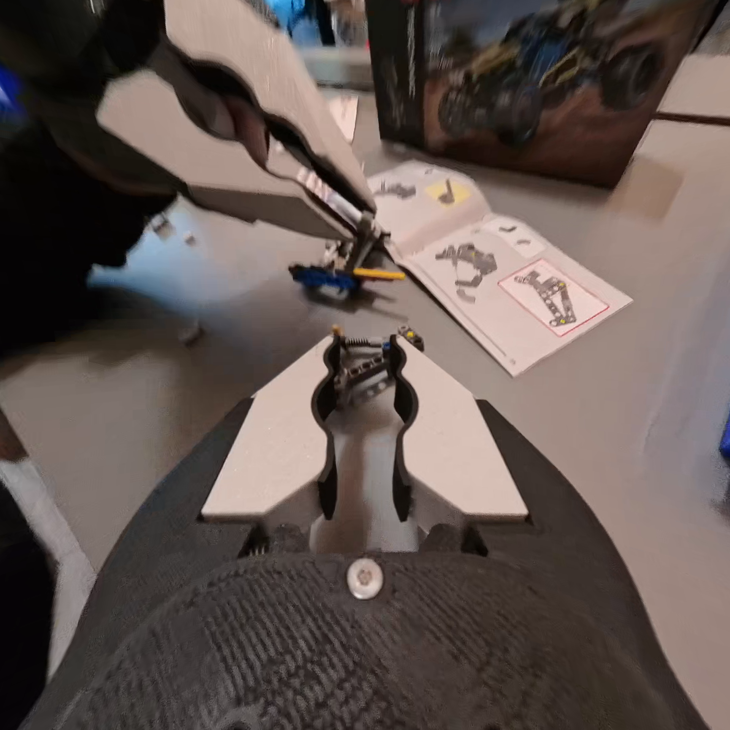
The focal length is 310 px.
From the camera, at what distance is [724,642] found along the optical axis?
0.119m

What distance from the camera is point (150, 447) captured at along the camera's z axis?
0.658 feet

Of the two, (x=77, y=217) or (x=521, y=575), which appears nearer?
(x=521, y=575)

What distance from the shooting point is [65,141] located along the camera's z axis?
11.4 cm

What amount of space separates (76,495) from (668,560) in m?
0.317

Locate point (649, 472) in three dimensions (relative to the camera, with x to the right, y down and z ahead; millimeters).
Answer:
(142, 54, 152)

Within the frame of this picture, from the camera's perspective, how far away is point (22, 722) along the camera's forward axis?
16.7 cm

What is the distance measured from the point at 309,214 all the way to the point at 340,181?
16mm

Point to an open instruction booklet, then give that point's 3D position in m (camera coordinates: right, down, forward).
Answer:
(513, 284), at (0.109, -0.059, 0.225)

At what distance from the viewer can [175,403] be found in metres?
0.216

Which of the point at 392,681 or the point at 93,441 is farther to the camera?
the point at 93,441

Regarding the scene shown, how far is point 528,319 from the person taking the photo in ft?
0.685

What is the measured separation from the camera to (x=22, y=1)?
105 mm

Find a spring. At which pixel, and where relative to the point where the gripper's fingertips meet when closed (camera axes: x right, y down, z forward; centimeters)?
[357,342], offset (-0.5, -0.1, 5.5)

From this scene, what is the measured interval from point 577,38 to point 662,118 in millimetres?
188

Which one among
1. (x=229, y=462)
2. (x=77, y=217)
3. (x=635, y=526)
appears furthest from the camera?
(x=77, y=217)

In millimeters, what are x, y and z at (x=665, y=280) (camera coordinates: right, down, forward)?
(206, -58, 210)

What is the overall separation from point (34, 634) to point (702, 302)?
467mm

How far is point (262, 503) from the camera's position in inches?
2.54
